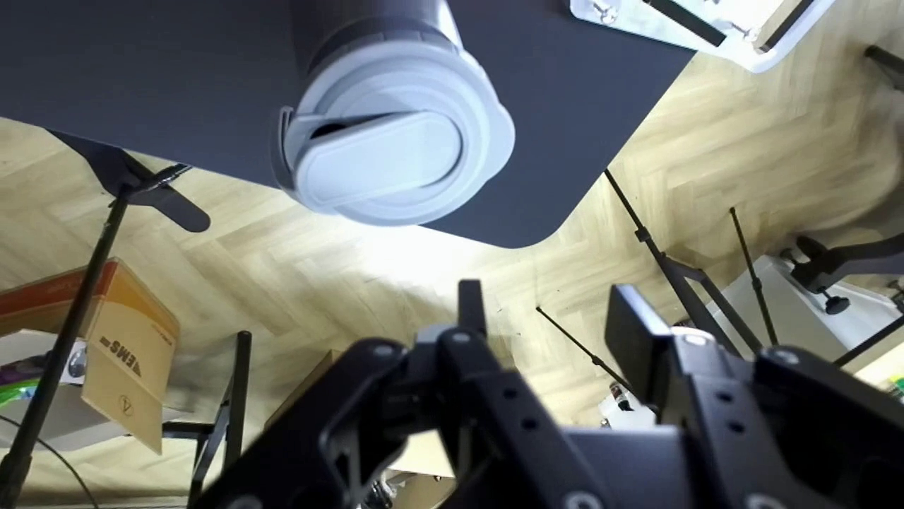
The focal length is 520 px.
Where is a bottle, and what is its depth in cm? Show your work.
Pixel: (395, 141)
Edges: (280, 113), (508, 113)
Size in the image = 508 - 280 = 228 px
True size ~ 9.3 cm
Depth = focal length * true size / size in the image = 520 * 9.3 / 228 = 21.2 cm
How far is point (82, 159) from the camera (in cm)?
118.7
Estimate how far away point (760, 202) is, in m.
1.778
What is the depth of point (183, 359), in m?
1.726
